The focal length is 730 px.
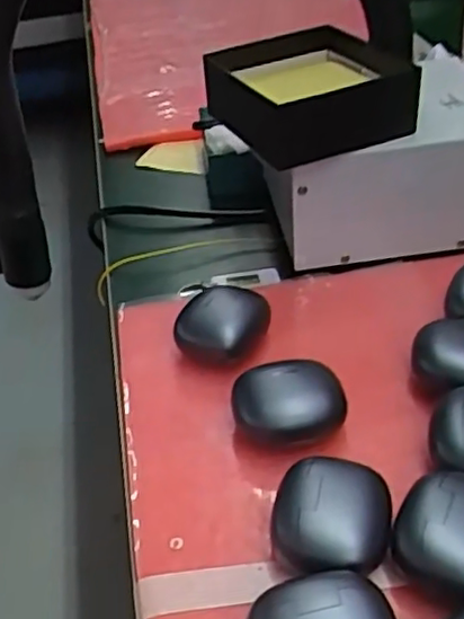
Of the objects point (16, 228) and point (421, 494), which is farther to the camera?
point (16, 228)

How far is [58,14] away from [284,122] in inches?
98.18

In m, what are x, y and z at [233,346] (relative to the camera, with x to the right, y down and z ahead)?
(0.001, 0.021, 0.415)

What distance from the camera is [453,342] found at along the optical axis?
392 mm

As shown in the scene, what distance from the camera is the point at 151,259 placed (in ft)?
1.786

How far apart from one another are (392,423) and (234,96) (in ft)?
0.691

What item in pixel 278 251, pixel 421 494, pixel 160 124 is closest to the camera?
pixel 421 494

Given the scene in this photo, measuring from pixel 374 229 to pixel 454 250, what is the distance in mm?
59

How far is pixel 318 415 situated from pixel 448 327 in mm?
95

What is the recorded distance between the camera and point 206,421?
0.397 meters

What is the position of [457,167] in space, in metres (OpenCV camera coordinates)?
(0.143, -0.090, 0.471)

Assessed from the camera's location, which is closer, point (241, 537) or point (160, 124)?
point (241, 537)

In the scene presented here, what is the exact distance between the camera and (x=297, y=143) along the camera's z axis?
43.0cm

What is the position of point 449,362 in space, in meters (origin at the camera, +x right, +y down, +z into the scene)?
(0.114, 0.028, 0.382)

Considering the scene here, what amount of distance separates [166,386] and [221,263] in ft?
0.467

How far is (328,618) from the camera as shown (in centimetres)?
26.7

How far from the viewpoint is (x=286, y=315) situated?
1.515 ft

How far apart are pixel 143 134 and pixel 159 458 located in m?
0.413

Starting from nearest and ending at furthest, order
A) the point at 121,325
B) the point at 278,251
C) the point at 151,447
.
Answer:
the point at 151,447 → the point at 121,325 → the point at 278,251

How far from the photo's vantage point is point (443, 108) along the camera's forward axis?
49.0 cm

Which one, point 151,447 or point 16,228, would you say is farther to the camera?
point 16,228

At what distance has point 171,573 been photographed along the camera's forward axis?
1.056 feet

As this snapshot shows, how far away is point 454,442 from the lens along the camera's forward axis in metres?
0.335
